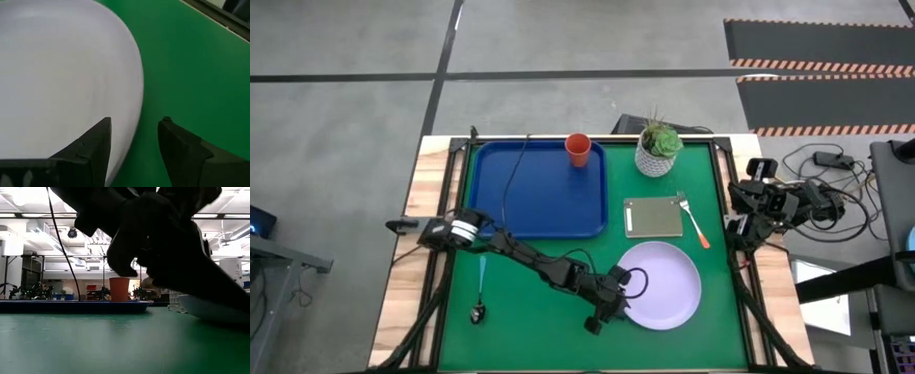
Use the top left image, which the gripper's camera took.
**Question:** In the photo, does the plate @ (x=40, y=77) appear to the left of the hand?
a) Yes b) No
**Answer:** a

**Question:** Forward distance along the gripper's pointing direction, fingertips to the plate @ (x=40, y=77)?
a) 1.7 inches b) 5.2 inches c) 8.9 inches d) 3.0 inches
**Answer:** d

